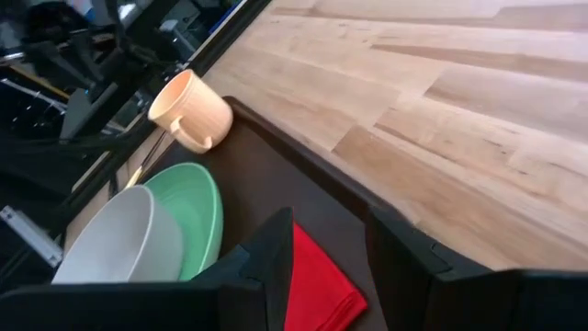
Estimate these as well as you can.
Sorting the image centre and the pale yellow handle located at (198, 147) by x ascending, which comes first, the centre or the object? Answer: the object
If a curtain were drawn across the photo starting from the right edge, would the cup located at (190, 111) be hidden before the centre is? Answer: no
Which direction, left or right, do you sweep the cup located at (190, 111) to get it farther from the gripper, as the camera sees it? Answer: left
